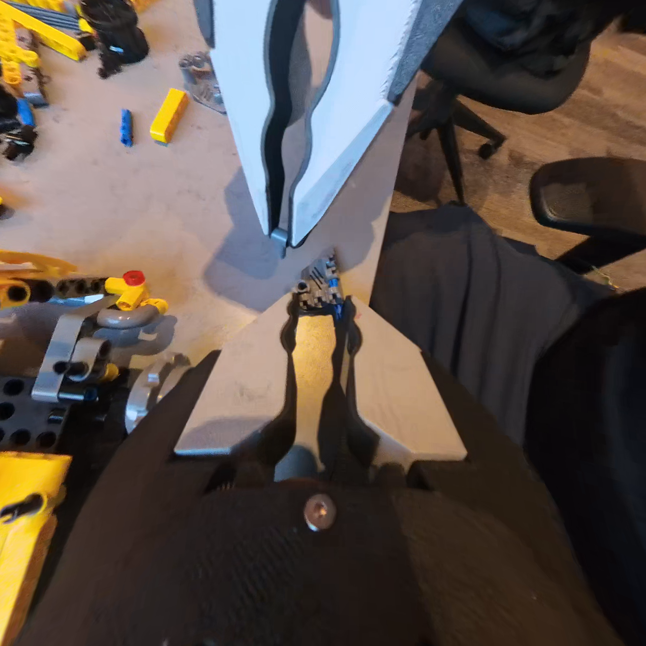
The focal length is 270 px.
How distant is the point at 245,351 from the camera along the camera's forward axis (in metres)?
0.094

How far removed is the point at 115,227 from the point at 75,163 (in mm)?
49

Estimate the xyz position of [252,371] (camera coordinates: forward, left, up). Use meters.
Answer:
(0.086, 0.022, -0.015)

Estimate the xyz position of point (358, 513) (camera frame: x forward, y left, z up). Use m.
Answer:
(0.049, -0.007, -0.035)

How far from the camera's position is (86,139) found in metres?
0.162

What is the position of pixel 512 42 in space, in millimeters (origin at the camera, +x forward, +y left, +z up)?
(579, -405, 599)

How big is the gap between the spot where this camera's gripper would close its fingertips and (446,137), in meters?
1.084

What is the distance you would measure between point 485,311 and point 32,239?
0.333 metres

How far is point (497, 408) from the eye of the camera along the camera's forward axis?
23.4cm

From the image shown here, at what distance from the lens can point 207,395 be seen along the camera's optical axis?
0.077 m

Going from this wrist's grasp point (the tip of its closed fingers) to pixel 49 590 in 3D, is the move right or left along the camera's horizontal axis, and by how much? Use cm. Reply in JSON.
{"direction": "left", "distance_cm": 4.4}

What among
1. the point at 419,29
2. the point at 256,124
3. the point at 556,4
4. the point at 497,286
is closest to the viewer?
the point at 419,29

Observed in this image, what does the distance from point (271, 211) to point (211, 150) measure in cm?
9.6

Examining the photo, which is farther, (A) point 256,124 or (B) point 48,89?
(B) point 48,89

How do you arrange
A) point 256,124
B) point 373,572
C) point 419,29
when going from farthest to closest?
point 256,124 > point 419,29 > point 373,572

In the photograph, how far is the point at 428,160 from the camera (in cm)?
110.3

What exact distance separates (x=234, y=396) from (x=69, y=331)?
0.071 metres

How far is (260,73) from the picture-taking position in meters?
0.090

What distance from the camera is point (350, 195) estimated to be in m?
0.181

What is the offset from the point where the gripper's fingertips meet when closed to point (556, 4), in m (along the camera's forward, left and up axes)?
(0.388, -0.465, 0.619)

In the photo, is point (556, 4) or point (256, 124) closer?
point (256, 124)

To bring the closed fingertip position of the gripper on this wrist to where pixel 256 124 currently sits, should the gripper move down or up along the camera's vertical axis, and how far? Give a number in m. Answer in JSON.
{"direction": "up", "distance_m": 0.057}

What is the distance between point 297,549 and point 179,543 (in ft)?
0.066

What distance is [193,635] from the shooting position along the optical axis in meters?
0.037

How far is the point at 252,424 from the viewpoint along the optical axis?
70mm

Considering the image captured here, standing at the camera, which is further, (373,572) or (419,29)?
(419,29)

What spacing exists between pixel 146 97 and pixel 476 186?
127.3 cm
